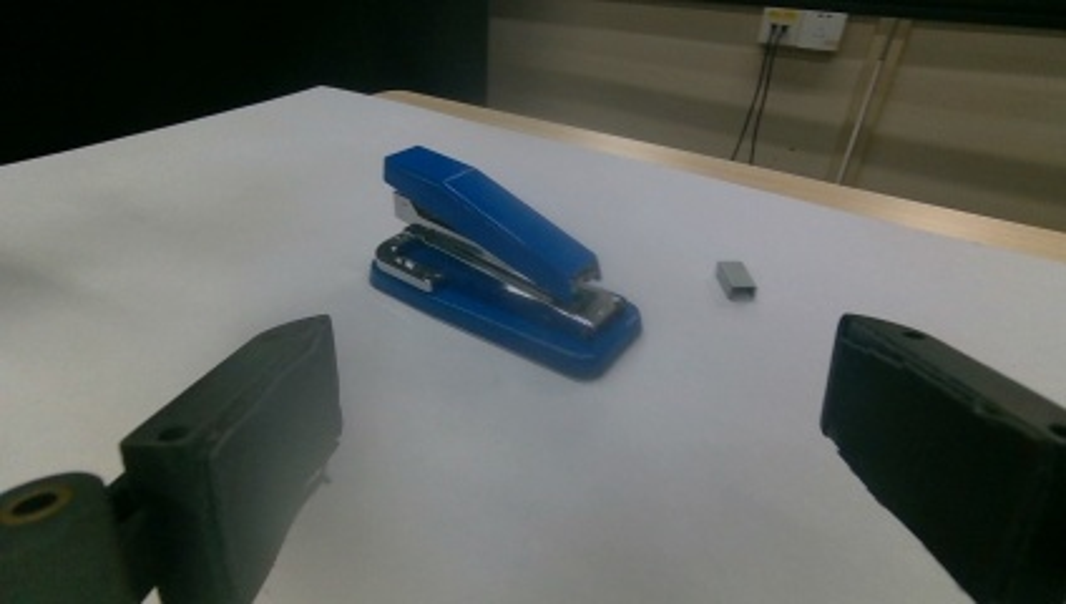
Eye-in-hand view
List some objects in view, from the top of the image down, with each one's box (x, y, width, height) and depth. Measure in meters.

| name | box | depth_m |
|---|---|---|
| blue stapler | [370, 146, 271, 232] | 0.247 |
| gray staple strip | [717, 262, 40, 40] | 0.269 |

